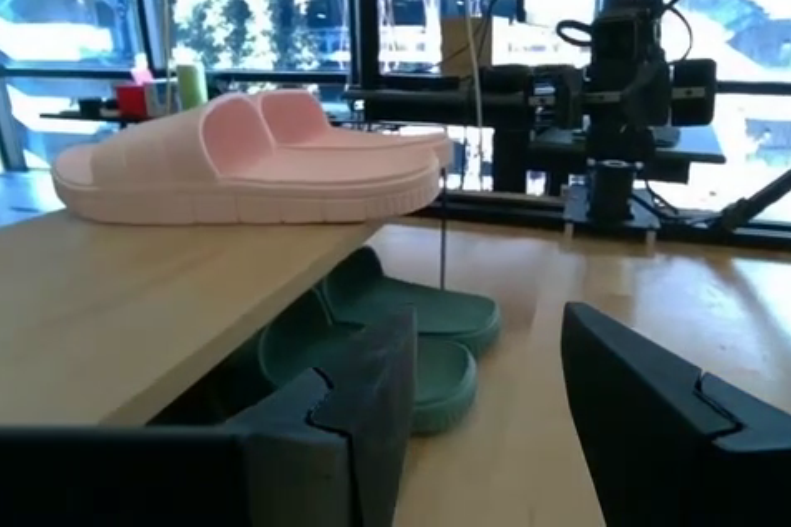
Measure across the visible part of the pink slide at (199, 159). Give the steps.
Actual size ≈ 22.0 cm
Opposite edges: (57, 159), (436, 159)
Size in pixels = 436 - 57 = 379 px
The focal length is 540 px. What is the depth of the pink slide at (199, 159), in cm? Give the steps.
Depth = focal length * actual size / size in pixels = 540 * 22.0 / 379 = 31.3 cm
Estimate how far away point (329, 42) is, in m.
3.16
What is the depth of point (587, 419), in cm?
9.0
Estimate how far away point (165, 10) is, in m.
3.12
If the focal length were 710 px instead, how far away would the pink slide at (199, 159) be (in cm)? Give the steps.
Depth = focal length * actual size / size in pixels = 710 * 22.0 / 379 = 41.2 cm
